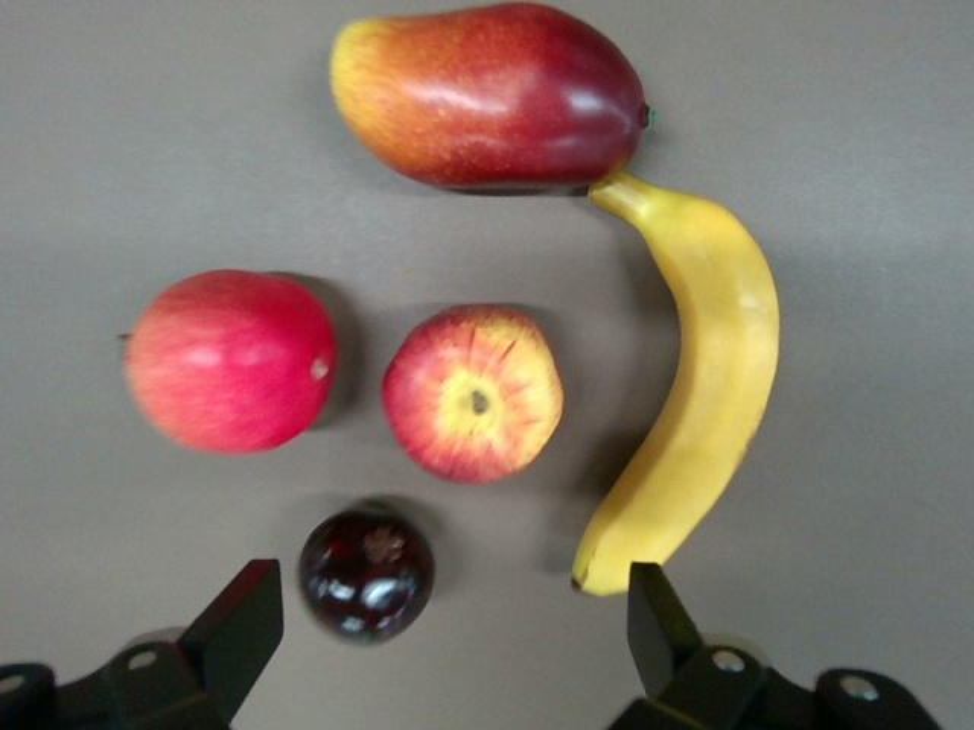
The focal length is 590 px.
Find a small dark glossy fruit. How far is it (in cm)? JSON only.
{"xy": [367, 574], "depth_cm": 24.9}
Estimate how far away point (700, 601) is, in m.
0.30
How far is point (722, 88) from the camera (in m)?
0.25
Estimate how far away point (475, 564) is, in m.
0.30
